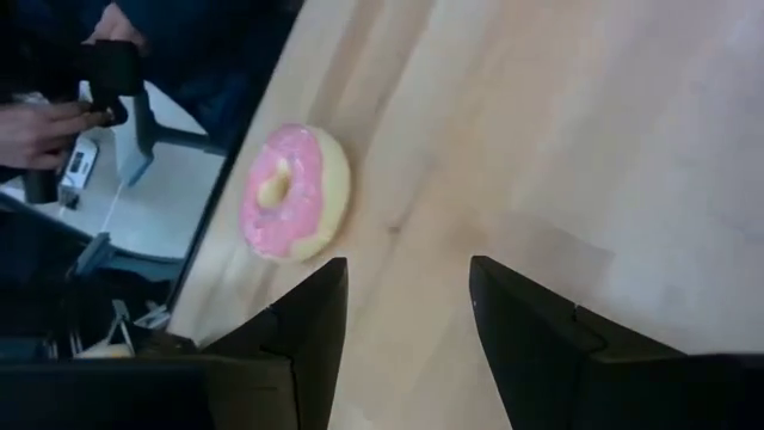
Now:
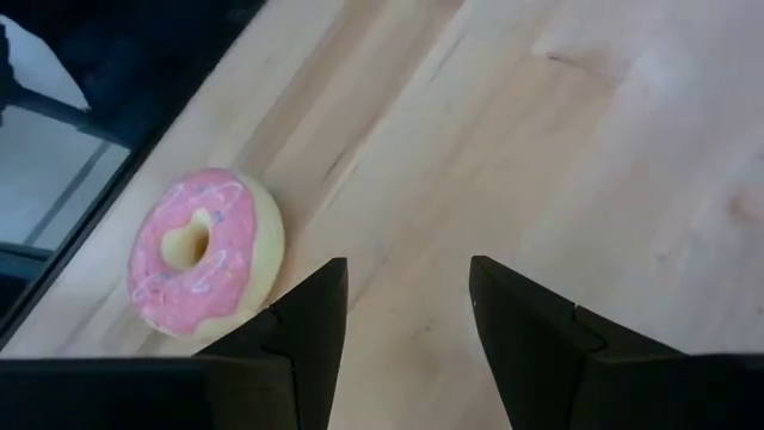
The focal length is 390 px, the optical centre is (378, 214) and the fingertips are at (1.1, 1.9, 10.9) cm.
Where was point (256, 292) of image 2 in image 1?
[330, 213]
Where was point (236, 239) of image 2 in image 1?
[309, 172]
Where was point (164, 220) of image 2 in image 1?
[257, 174]
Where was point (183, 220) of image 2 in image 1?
[270, 170]
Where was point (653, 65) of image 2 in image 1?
out of view
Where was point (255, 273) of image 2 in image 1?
[327, 196]
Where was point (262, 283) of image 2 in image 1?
[334, 204]
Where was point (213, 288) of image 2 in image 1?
[297, 214]
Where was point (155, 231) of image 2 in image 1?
[252, 184]
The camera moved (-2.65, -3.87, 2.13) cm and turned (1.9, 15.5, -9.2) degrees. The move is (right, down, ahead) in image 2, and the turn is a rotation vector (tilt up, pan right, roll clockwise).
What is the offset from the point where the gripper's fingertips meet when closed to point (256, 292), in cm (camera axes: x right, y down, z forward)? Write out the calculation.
Same point in image 1: (330, 213)
Lens distortion: small
With the camera's turn undone = (330, 213) rotated by (-1.9, -15.5, 9.2) degrees = (217, 209)
Disparity in y = 209 - 292 = -83 px
Pixels from centre = 209 - 214 = -5 px
Depth = (focal length * move down - pixels from centre * move ahead) / disparity = (390 * (-3.87) - (-5) * 2.13) / (-83) = (-1509.3 - (-10.65)) / (-83) = -1498.65 / (-83) = 18.1 cm
Right of the camera = (x - centre x) * depth / focal length = (256 - 378) * 18.1 / 390 = -5.7 cm
Down from the camera = (y - centre y) * depth / focal length = (292 - 214) * 18.1 / 390 = 3.6 cm
From the fingertips = (right, down, depth) - fingertips = (-5.7, 3.6, 18.1) - (1.1, 1.9, 10.9) = (-6.8, 1.7, 7.2) cm
Would closing now pinch that exact spot? no
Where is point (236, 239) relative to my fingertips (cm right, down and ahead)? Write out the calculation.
Same point in image 1: (309, 172)
Lens distortion: small
With the camera's turn undone = (309, 172) rotated by (-1.9, -15.5, 9.2) degrees = (200, 162)
Disparity in y = 162 - 239 = -77 px
Pixels from centre = 162 - 214 = -52 px
Depth = (focal length * move down - pixels from centre * move ahead) / disparity = (390 * (-3.87) - (-52) * 2.13) / (-77) = (-1509.3 - (-110.76)) / (-77) = -1398.54 / (-77) = 18.2 cm
Right of the camera = (x - centre x) * depth / focal length = (236 - 378) * 18.2 / 390 = -6.6 cm
Down from the camera = (y - centre y) * depth / focal length = (239 - 214) * 18.2 / 390 = 1.2 cm
From the fingertips = (right, down, depth) - fingertips = (-6.6, 1.2, 18.2) - (1.1, 1.9, 10.9) = (-7.7, -0.7, 7.3) cm
Would closing now pinch that exact spot? no
